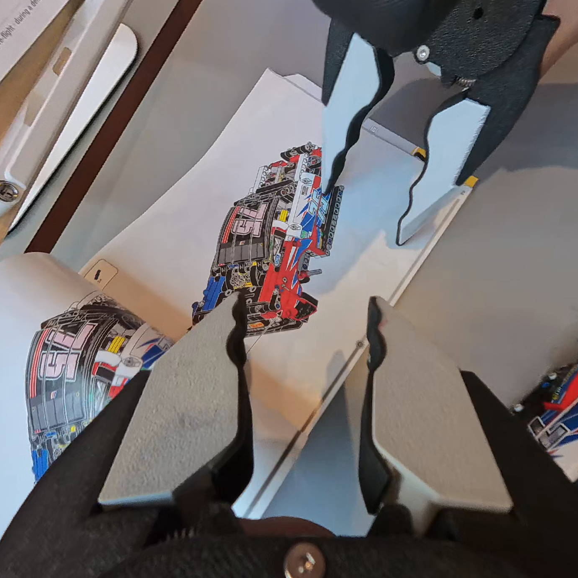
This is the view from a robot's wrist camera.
Of the two, the spot at [384, 108] and the spot at [387, 362], the one nearest the camera is the spot at [387, 362].
Of the spot at [39, 449] and the spot at [438, 304], the one with the larger depth is the spot at [438, 304].
Measured from the camera, the spot at [244, 577] is 1.7 inches away.
